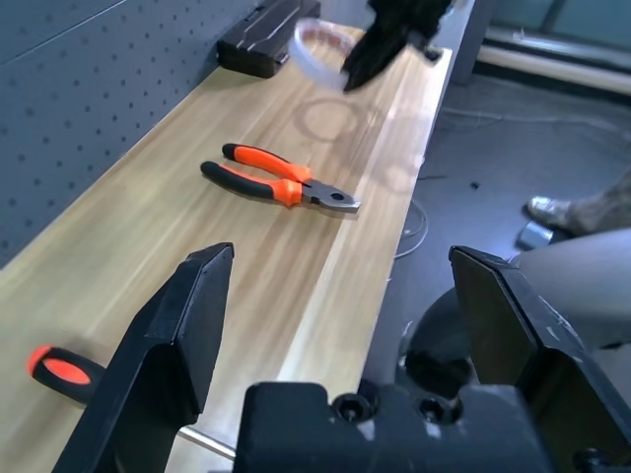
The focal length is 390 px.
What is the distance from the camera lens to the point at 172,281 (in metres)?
0.097

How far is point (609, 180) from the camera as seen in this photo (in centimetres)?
130.8

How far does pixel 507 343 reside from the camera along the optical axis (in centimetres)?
8.9

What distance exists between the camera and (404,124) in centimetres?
45.7

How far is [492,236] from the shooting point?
1.127 metres

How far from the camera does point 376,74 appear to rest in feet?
1.180

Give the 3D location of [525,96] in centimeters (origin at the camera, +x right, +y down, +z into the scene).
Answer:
(89.7, -59.2, 162.3)

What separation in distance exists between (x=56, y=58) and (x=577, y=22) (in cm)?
199.0

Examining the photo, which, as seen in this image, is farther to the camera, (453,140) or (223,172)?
(453,140)

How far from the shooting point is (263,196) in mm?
359

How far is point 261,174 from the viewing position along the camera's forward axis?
388 mm

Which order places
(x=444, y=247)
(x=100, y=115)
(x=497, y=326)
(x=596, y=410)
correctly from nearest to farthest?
(x=596, y=410), (x=497, y=326), (x=100, y=115), (x=444, y=247)

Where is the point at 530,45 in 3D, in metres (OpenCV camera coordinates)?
(0.910, -0.797, 1.607)

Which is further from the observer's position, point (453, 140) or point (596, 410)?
point (453, 140)

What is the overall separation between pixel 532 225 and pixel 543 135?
540 millimetres

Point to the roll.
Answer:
[308,59]

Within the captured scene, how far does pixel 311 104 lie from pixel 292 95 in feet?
0.102

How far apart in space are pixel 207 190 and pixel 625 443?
1.161 feet
